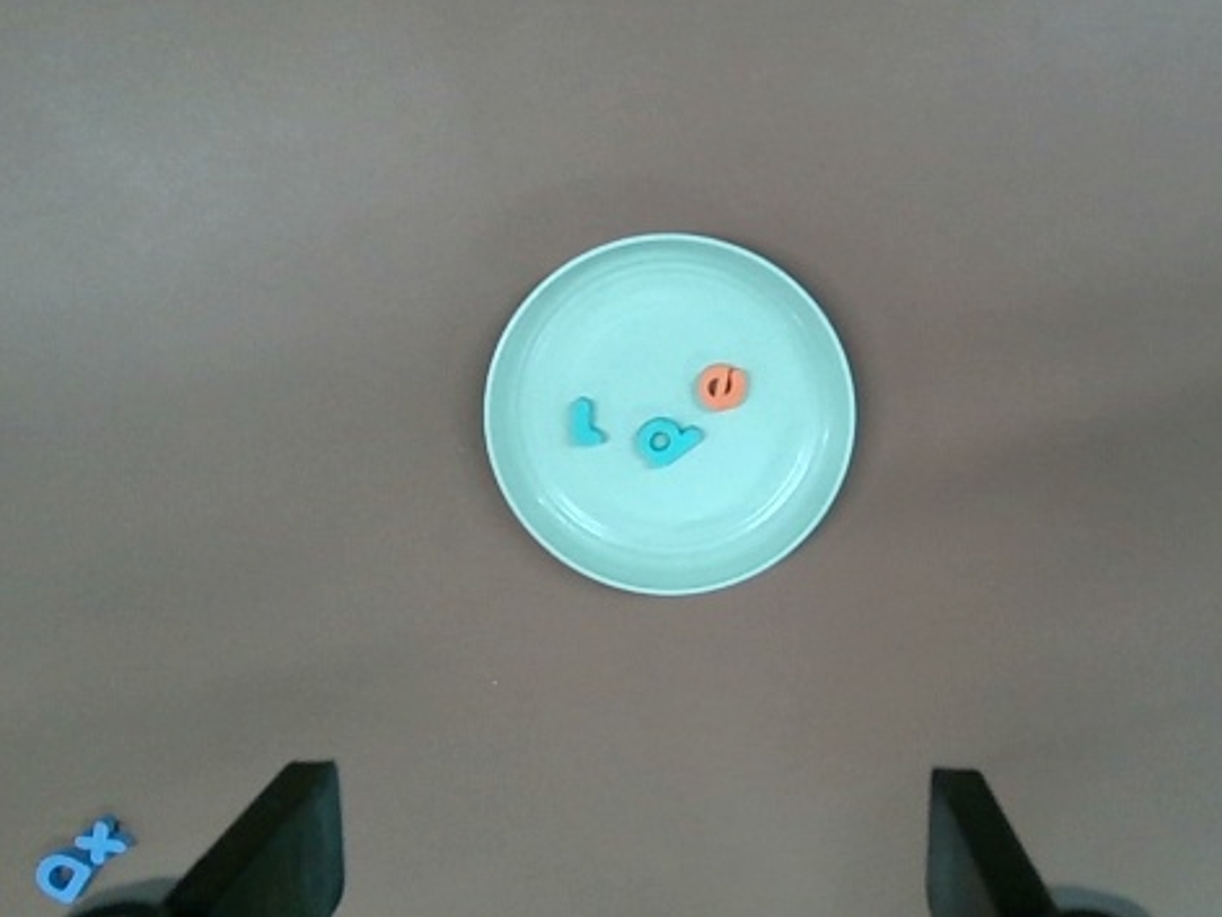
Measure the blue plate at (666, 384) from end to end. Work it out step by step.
True size ≈ 19.8 cm
Endpoints: (485, 414), (853, 414)
Size in pixels = 853 - 485 = 368 px
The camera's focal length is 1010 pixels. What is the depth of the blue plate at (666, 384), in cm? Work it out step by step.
Distance = focal length * true size / size in pixels = 1010 * 19.8 / 368 = 54.3 cm
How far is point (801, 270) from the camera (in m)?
0.55
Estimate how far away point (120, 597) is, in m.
0.58
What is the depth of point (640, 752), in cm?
61.2
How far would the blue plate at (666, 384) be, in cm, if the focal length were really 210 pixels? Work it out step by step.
Distance = focal length * true size / size in pixels = 210 * 19.8 / 368 = 11.3 cm
